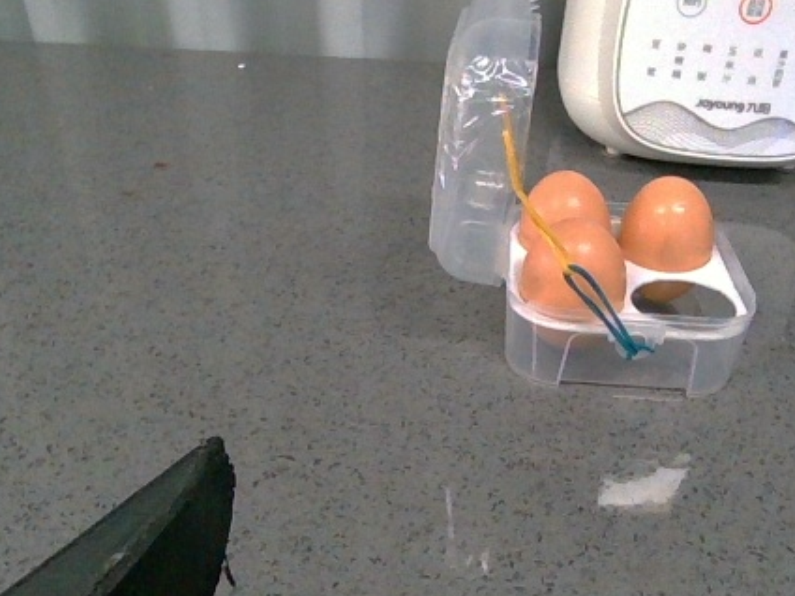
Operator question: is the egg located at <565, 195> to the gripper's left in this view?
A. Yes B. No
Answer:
B. No
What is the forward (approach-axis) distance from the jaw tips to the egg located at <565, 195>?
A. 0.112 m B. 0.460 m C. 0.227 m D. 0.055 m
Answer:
C. 0.227 m
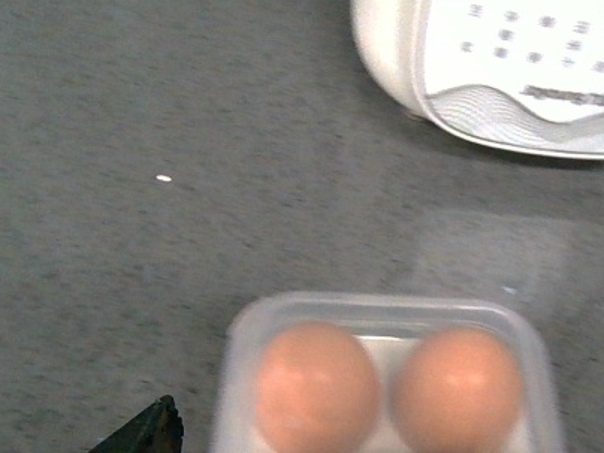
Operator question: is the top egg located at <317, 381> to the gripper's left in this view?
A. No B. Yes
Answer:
B. Yes
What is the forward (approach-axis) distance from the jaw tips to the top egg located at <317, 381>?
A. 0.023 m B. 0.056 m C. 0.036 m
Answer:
B. 0.056 m
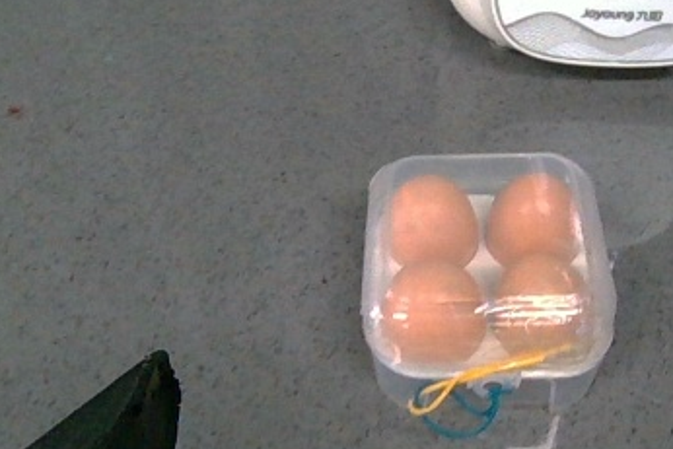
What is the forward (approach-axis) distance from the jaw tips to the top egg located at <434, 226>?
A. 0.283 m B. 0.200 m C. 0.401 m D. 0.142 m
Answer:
B. 0.200 m
